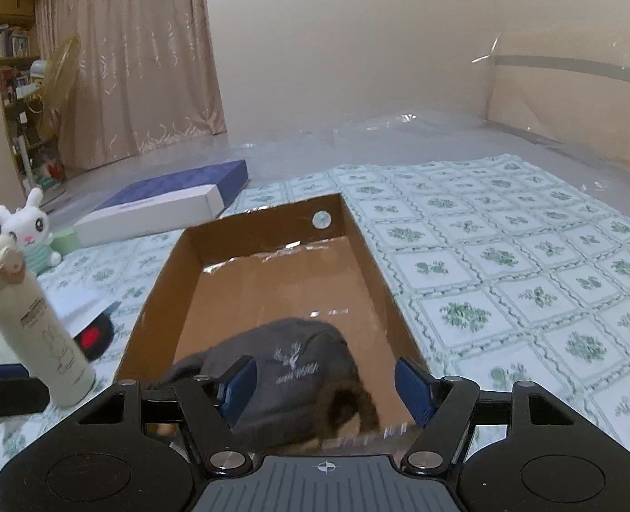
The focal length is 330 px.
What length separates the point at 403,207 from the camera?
53.1cm

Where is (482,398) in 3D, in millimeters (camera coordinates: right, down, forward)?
(47, 39, 80)

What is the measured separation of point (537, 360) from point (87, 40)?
8.714 ft

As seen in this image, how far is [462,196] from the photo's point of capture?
55.6 centimetres

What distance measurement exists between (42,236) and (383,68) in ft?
4.41

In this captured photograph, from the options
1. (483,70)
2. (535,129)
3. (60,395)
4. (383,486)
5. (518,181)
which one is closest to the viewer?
(383,486)

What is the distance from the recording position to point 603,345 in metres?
0.23

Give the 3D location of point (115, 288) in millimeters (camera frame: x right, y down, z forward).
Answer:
(-306, 44, 450)

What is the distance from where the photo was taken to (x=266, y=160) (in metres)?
0.96

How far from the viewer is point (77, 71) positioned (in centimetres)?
161.3

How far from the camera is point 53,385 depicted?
0.797ft

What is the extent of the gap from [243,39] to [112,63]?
1213 millimetres

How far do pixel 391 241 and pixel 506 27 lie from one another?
56.82 inches

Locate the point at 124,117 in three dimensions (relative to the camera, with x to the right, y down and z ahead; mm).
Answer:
(-1241, -925, 1826)

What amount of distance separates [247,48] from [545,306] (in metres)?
1.35

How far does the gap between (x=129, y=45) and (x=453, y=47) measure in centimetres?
188.4

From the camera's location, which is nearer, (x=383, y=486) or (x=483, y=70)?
(x=383, y=486)

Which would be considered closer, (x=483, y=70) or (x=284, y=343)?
(x=284, y=343)

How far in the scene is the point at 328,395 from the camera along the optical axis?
21.2 cm

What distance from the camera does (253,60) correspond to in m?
1.19

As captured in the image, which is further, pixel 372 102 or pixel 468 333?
pixel 372 102

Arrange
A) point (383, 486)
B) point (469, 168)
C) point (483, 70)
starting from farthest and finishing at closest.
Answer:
1. point (483, 70)
2. point (469, 168)
3. point (383, 486)

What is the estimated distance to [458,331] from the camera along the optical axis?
286 millimetres
